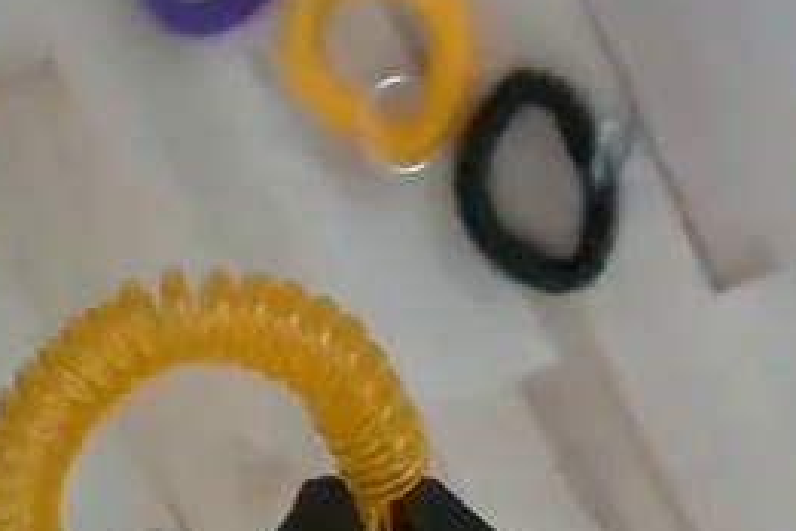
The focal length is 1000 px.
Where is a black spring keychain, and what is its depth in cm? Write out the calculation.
Pixel: (529, 90)
Opposite edges: (524, 282), (552, 76)
Size in pixels = sqrt((552 - 524)**2 + (282 - 76)**2) = 208 px
True size ~ 5.3 cm
Distance = focal length * true size / size in pixels = 1000 * 5.3 / 208 = 25.5 cm
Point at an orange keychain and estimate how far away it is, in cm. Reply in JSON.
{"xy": [401, 138], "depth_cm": 26.6}
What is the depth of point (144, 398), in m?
0.31
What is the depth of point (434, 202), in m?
0.27
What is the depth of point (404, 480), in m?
0.10
